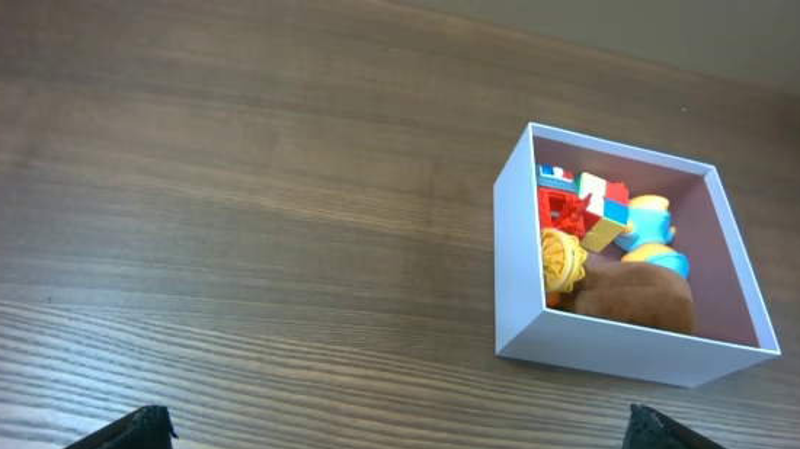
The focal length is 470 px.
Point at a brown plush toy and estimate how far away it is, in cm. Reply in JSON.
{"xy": [634, 292], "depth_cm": 36.4}
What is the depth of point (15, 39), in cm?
47.1
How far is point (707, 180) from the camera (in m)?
0.45
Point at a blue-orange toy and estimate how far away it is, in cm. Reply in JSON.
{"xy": [648, 237], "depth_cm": 45.3}
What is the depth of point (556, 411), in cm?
38.5
